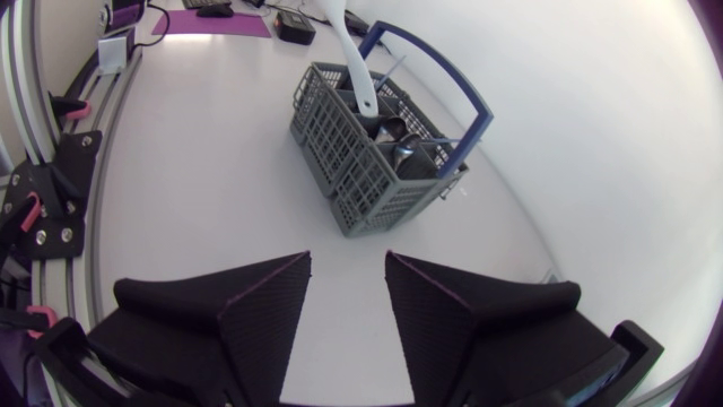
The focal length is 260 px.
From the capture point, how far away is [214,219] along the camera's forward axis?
252 millimetres

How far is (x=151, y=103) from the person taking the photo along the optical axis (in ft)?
0.986

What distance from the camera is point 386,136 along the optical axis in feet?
1.018

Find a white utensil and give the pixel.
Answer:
(351,62)

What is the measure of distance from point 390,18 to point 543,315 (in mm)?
1218

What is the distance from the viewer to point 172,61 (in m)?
0.381

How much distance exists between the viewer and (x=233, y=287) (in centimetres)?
6.5

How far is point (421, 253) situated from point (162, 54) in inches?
24.94

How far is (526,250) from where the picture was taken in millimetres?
501

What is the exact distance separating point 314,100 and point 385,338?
0.984ft

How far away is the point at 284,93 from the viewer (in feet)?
1.489

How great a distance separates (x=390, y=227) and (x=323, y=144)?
14.0 cm

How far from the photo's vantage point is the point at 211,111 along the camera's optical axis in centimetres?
34.8

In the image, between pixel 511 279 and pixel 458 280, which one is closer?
pixel 458 280

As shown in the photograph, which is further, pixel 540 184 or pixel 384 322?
pixel 540 184

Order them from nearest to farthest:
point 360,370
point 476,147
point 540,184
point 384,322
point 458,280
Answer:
point 458,280, point 360,370, point 384,322, point 540,184, point 476,147

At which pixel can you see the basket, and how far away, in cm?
(333,170), 30.1 cm

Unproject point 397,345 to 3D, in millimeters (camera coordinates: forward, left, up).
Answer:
(249, -52, -174)

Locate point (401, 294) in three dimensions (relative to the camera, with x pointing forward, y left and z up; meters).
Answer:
(0.097, -0.020, -0.042)
